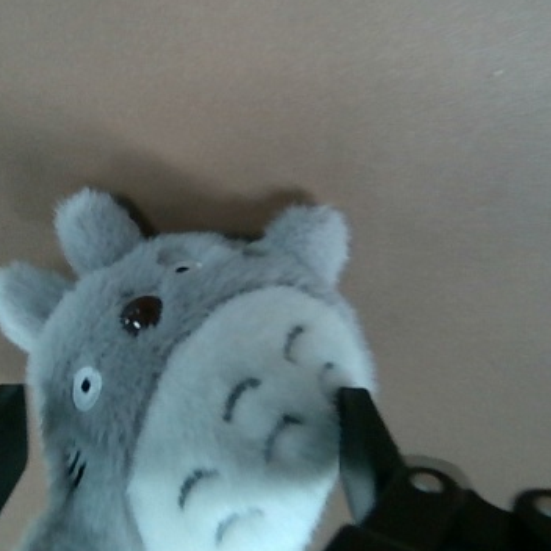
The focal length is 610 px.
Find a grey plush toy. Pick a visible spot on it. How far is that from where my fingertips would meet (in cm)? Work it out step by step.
Where the fingertips would meet: at (181, 428), depth ≈ 16.4 cm
Grey plush toy: at (188, 365), depth ≈ 13.7 cm
Ahead = object depth - fingertip depth = 13.7 - 16.4 = -2.7 cm
Right of the fingertips ≈ 0.3 cm
Down from the fingertips ≈ -2.5 cm
Straight-line distance = √(ahead² + right² + down²) = √((-2.7)² + 0.3² + (-2.5)²) = 3.7 cm
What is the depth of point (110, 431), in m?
0.135
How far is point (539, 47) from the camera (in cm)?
16.0
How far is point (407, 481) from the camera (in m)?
0.109
